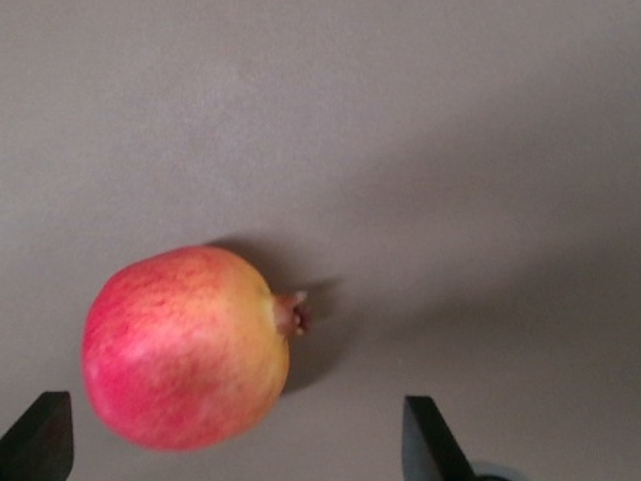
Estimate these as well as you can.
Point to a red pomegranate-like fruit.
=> (190, 347)
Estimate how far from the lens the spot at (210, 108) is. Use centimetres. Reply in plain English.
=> It's roughly 23.7 centimeters from the lens.
